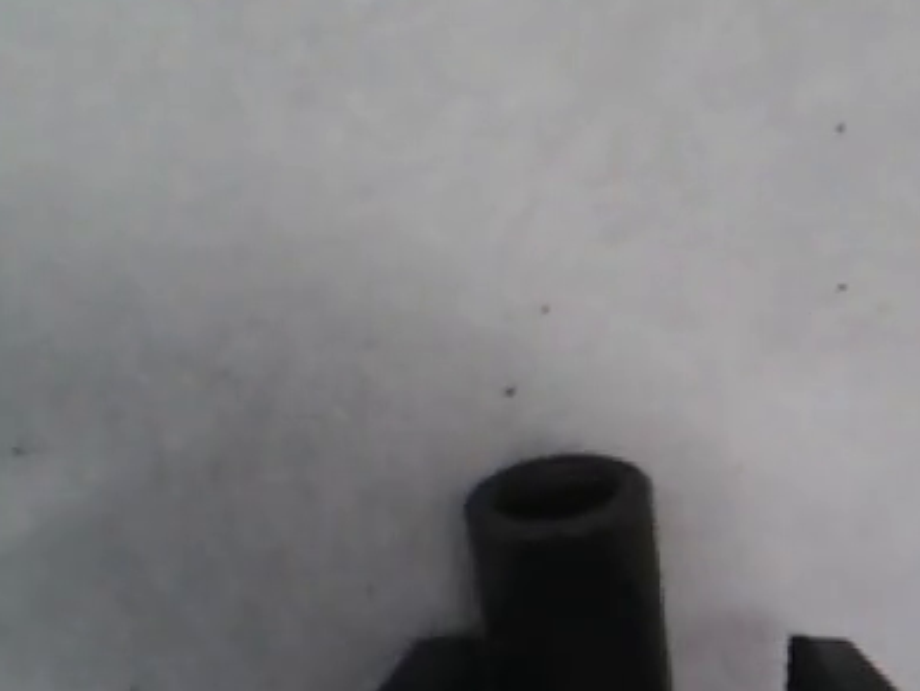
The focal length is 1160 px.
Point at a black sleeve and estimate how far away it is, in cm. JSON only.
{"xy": [573, 644], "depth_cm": 10.8}
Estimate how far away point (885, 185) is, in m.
0.124
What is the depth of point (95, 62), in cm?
9.4
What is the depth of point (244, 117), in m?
0.099
